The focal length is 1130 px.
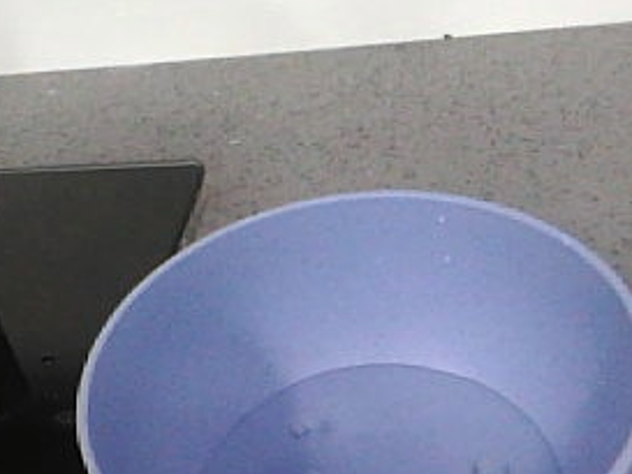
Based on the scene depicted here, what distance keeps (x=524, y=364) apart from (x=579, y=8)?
0.899ft

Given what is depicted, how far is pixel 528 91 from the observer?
20.56 inches

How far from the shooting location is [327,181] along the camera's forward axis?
0.491 meters

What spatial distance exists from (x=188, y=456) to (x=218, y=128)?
0.231 meters

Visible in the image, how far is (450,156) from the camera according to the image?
0.492 meters

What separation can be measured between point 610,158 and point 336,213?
6.55 inches

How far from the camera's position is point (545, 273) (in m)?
0.335

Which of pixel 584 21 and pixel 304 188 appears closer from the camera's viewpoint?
pixel 304 188

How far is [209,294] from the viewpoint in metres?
0.344

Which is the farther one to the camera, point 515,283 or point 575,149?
point 575,149

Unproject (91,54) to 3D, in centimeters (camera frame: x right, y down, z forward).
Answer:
(-12.2, -10.0, 61.3)

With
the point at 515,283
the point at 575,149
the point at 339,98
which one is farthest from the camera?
the point at 339,98

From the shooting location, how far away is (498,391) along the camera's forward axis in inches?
13.98

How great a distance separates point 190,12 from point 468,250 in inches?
11.56

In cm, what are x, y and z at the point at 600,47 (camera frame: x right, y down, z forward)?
(12.9, -8.6, 54.1)

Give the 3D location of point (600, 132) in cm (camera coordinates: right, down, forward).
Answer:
(11.7, -4.3, 48.9)

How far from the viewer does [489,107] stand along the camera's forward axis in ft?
1.697

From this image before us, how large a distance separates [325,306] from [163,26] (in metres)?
0.284

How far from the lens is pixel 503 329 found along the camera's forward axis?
0.351 meters

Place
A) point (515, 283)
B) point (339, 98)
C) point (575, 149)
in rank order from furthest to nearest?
point (339, 98) → point (575, 149) → point (515, 283)

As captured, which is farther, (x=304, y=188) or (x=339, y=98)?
(x=339, y=98)

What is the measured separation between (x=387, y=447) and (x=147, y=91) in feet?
0.935

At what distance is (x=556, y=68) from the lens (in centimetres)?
53.3
